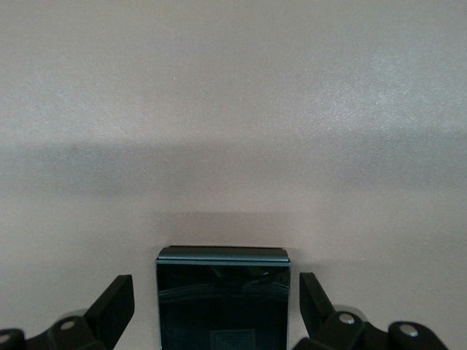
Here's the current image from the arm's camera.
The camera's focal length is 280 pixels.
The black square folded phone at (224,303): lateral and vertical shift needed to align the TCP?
0.2 inches to the right; 0.2 inches down
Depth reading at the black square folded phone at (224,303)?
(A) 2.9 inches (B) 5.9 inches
B
